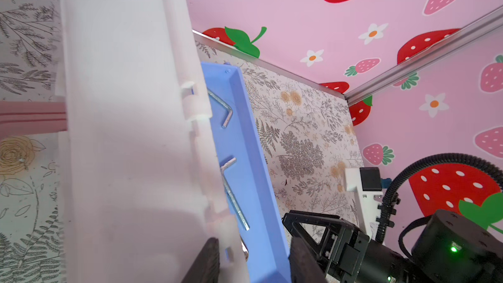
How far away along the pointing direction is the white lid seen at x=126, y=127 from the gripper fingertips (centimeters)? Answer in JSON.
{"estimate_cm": 2.9}
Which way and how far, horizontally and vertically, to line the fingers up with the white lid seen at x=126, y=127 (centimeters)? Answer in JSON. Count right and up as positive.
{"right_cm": -6.0, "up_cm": 4.4}
